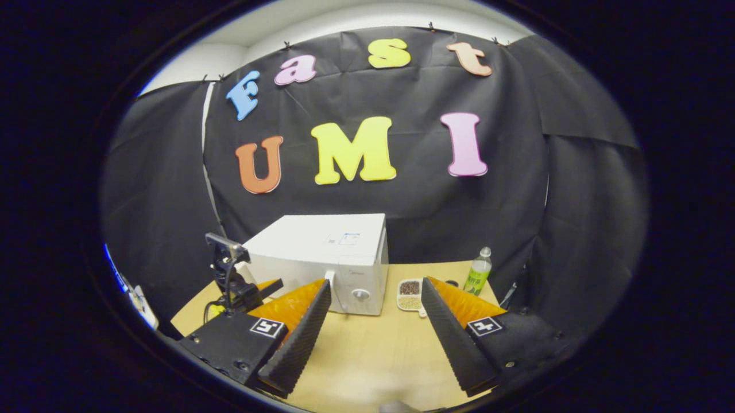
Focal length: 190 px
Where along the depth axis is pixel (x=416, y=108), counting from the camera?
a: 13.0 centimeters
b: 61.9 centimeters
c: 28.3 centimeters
b

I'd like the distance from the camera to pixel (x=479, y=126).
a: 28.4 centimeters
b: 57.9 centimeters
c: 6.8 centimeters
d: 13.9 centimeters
b

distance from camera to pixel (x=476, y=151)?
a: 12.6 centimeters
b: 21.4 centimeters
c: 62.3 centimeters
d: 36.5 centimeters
c

